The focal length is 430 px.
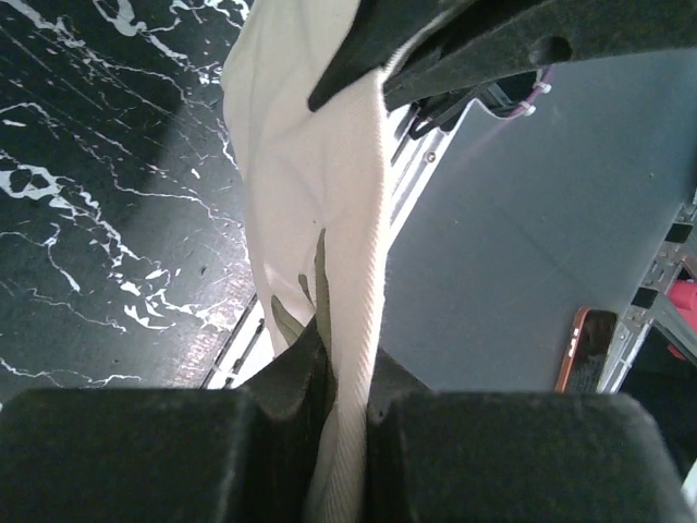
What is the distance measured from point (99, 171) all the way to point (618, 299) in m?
0.66

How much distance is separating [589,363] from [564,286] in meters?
0.13

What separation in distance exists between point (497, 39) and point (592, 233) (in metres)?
0.54

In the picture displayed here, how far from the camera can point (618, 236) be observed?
57.9 centimetres

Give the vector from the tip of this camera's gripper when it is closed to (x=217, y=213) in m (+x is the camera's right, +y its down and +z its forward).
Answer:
(-0.097, -0.060, 0.189)

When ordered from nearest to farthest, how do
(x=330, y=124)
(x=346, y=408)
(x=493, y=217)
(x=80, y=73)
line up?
(x=346, y=408) < (x=330, y=124) < (x=80, y=73) < (x=493, y=217)

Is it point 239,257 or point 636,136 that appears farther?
point 636,136

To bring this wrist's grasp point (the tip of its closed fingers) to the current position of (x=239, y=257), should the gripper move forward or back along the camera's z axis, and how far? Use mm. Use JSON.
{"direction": "forward", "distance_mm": 204}

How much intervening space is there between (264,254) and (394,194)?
10.10 inches

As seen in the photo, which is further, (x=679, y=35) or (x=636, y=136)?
(x=636, y=136)

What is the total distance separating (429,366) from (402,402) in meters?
0.45

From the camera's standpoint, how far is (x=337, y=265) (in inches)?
3.91

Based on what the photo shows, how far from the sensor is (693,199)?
25.36 inches

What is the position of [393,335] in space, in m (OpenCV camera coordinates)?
(0.055, 0.071, 0.438)

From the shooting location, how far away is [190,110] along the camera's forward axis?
1.032 feet

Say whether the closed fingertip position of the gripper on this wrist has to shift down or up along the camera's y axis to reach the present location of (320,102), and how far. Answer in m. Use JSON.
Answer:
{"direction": "up", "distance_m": 0.066}

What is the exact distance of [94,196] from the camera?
0.30 metres

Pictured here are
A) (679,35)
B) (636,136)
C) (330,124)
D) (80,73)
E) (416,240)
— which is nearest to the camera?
(679,35)

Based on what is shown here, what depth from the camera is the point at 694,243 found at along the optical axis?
64.6cm

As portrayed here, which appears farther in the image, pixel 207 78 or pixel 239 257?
pixel 239 257

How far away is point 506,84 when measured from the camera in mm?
447

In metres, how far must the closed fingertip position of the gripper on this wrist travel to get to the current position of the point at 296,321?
0.02

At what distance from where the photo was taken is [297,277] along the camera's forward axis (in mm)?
154

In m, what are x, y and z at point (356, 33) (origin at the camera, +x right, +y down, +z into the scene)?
(0.004, -0.063, 0.116)

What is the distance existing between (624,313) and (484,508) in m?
0.73

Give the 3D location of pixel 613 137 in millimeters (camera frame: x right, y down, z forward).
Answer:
(346, -161, 534)

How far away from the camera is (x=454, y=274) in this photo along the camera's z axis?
0.46 metres
